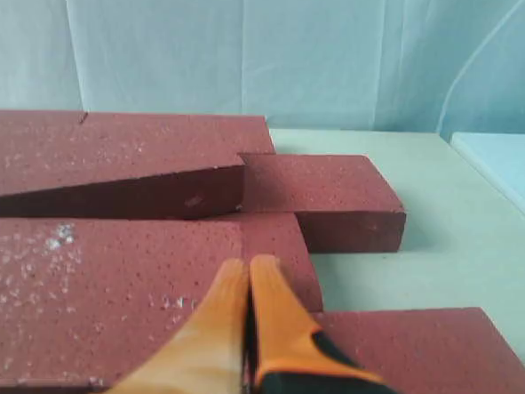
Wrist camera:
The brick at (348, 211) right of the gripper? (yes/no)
yes
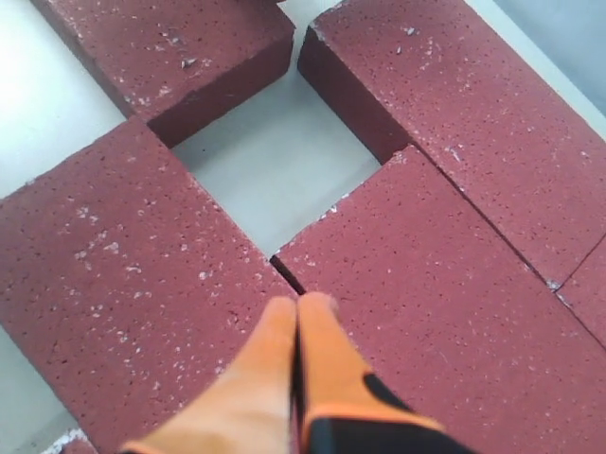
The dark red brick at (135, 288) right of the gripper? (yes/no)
no
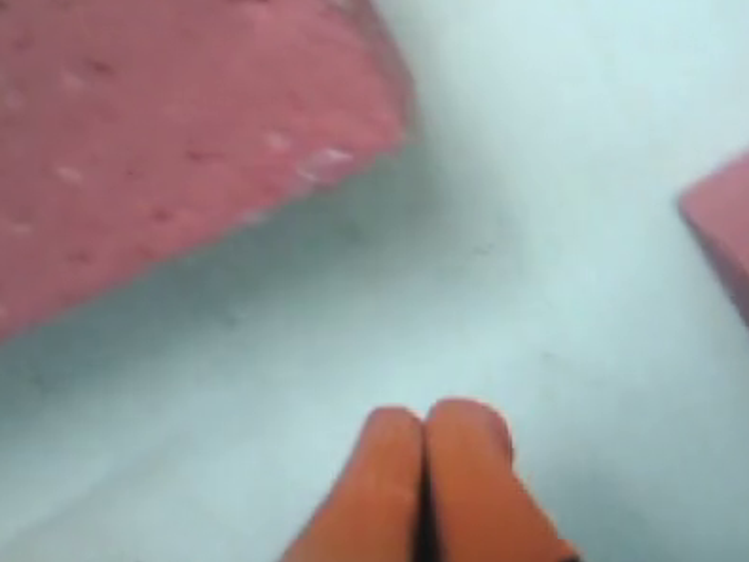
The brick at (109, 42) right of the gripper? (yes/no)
no
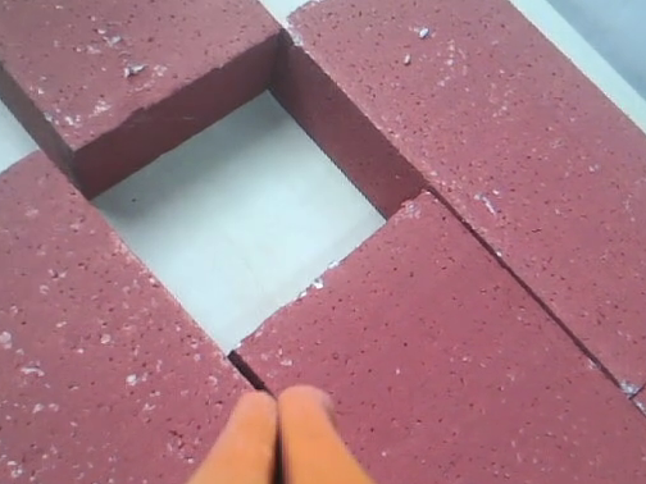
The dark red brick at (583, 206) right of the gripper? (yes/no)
yes
